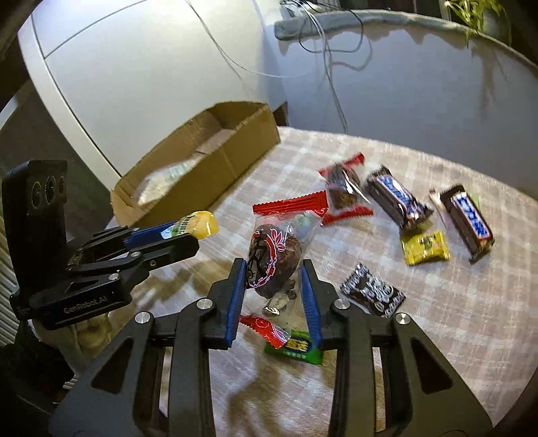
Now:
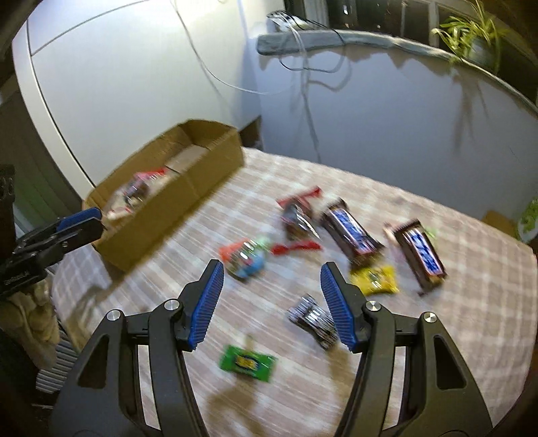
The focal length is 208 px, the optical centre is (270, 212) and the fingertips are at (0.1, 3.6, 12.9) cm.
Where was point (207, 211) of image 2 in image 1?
[245, 187]
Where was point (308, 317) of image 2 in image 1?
[364, 288]
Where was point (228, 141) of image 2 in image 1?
[262, 116]
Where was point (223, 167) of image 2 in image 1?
[258, 145]
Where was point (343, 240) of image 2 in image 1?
[392, 206]
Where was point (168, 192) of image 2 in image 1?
[200, 171]
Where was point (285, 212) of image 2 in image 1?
[329, 180]
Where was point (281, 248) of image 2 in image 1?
[329, 217]
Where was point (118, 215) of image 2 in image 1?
[148, 200]
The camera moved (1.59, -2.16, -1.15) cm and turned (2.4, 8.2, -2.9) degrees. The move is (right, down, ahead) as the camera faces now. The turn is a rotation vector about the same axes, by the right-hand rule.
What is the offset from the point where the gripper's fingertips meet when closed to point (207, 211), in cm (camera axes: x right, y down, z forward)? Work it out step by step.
Same point in image 1: (245, 187)
Lens distortion: small
Without the rotation = (245, 187) rotated by (-2.4, -8.2, 2.9) degrees = (215, 193)
Parallax in y = 193 - 211 = -18 px
Pixels from centre = 193 - 212 = -19 px
Depth = (focal length * move down - pixels from centre * move ahead) / parallax = (208 * (-2.16) - (-19) * (-1.15)) / (-18) = (-449.28 - 21.85) / (-18) = -471.13 / (-18) = 26.2 cm
Right of the camera ≈ -8.1 cm
Down from the camera ≈ -0.1 cm
From the fingertips = (right, down, depth) - fingertips = (-8.1, -0.1, 26.2) - (0.1, 3.6, 12.9) = (-8.2, -3.7, 13.3) cm
Would the fingertips close on that exact spot? no
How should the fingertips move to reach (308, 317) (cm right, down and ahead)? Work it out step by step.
Same point in image 1: (364, 288)
Lens distortion: too large to triangulate
Estimated depth ≈ 16.0 cm
Right of the camera ≈ 3.3 cm
Down from the camera ≈ 9.0 cm
From the fingertips = (right, down, depth) - fingertips = (3.3, 9.0, 16.0) - (0.1, 3.6, 12.9) = (3.2, 5.4, 3.1) cm
Would the fingertips close on that exact spot? no
